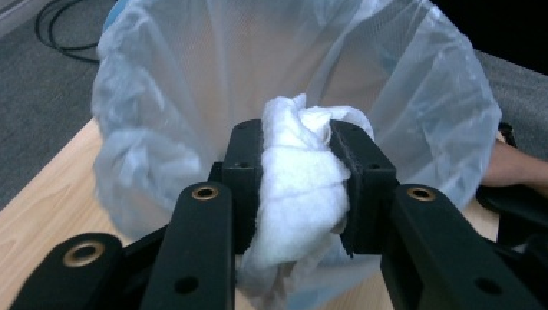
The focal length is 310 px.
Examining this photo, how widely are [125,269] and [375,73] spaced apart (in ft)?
0.86

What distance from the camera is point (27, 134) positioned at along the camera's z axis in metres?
1.12

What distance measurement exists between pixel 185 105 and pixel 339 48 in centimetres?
14.3

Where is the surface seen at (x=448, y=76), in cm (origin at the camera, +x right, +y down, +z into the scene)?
(11.4, -5.1, 20.1)

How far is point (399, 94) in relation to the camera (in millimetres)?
247

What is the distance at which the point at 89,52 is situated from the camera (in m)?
1.31

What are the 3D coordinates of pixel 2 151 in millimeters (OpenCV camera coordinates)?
(-954, -13, 1088)

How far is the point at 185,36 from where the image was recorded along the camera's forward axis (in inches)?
9.31

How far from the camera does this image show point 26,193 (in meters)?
0.41

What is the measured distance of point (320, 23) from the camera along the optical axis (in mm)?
264

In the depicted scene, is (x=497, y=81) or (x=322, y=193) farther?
(x=497, y=81)

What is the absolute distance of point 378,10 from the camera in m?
0.24

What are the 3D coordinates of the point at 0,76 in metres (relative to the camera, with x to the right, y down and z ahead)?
(-1.078, -0.309, 1.220)

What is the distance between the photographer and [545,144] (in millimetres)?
1257

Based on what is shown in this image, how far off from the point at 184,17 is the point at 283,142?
0.18 metres

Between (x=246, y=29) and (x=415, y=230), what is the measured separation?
25.0 cm

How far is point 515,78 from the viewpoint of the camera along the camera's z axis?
1406mm

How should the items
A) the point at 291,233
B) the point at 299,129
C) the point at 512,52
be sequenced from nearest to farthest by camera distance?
the point at 291,233 → the point at 299,129 → the point at 512,52

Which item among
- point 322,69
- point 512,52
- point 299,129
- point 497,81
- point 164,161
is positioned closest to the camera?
point 299,129

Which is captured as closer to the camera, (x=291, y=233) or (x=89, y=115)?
(x=291, y=233)

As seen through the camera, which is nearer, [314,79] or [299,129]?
[299,129]

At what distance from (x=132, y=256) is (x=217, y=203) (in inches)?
0.85

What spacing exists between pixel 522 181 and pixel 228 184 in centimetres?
46.1
